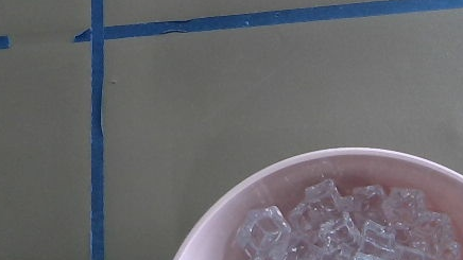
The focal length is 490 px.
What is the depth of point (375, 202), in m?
0.291
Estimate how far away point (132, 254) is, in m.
0.346
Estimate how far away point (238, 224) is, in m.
0.291
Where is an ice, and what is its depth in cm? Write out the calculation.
Position in the image: (264, 231)
Edges: (241, 246), (284, 218)
Size in pixels = √((284 − 241)² + (246 − 218)²) = 51 px
Actual size ≈ 3.1 cm
Distance = focal length × actual size ÷ size in pixels = 490 × 3.1 ÷ 51 = 29.8 cm
